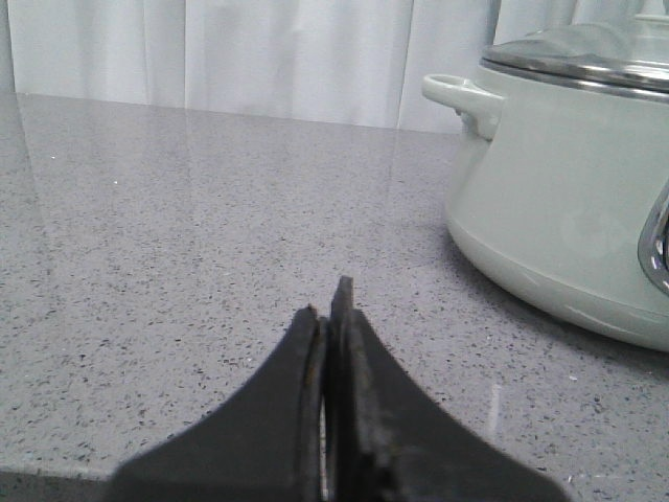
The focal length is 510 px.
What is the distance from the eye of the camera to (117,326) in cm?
26.4

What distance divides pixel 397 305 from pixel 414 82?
0.511 m

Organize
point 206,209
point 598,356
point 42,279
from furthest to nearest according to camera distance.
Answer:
point 206,209
point 42,279
point 598,356

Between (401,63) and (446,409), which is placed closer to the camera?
(446,409)

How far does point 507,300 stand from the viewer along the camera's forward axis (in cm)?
32.0

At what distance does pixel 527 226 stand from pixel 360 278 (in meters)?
0.108

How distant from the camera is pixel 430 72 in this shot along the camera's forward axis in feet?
2.406

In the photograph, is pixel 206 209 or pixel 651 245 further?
pixel 206 209

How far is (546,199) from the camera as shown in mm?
268

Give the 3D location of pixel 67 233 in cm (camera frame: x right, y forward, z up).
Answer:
(-18.7, 36.0, -0.4)

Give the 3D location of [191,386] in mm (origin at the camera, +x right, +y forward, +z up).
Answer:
(-64, 228, -70)

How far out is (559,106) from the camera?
256 millimetres

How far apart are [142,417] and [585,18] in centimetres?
73.6

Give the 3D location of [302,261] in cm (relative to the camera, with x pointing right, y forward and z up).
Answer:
(-2.2, 34.8, -2.3)

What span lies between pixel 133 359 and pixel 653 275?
246 millimetres

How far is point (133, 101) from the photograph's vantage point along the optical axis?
2.533 feet

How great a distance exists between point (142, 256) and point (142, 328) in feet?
0.273

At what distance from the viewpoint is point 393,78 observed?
74.1 cm

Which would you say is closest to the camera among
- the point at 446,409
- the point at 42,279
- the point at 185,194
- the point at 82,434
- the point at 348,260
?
the point at 82,434

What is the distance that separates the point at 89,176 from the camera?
472mm

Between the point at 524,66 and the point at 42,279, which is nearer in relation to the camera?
the point at 524,66

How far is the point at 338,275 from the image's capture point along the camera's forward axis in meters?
0.333

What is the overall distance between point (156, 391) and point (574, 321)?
0.705 feet
